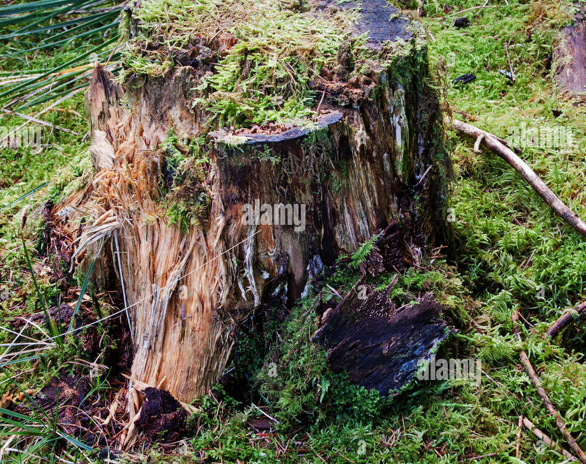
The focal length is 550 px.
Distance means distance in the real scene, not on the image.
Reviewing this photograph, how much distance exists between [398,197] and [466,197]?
844 mm

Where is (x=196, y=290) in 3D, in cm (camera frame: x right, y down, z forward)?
(-41, 25, 227)

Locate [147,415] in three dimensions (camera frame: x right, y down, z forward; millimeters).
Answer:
(-586, 742, 2176)

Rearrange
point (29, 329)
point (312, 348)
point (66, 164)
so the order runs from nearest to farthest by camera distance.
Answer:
1. point (312, 348)
2. point (29, 329)
3. point (66, 164)

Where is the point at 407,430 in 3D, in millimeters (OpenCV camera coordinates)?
(455, 792, 2189)

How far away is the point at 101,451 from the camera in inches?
82.7

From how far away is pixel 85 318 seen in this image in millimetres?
2558

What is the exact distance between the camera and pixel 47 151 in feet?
11.9

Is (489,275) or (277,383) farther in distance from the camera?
(489,275)

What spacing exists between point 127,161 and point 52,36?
2418mm

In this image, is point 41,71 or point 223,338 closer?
point 223,338

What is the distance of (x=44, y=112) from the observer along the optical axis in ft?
12.5

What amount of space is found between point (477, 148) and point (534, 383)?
137cm

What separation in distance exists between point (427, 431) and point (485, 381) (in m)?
0.34

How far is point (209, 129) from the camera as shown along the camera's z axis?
7.11 feet

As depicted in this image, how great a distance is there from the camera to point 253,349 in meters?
2.33

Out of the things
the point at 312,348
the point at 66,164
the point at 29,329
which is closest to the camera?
the point at 312,348

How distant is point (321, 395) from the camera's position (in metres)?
2.18

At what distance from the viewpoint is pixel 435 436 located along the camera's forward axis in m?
2.18

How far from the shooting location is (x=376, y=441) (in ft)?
7.05

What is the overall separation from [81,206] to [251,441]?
4.33 ft

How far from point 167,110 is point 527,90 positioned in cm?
245

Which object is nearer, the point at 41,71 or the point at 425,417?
the point at 425,417
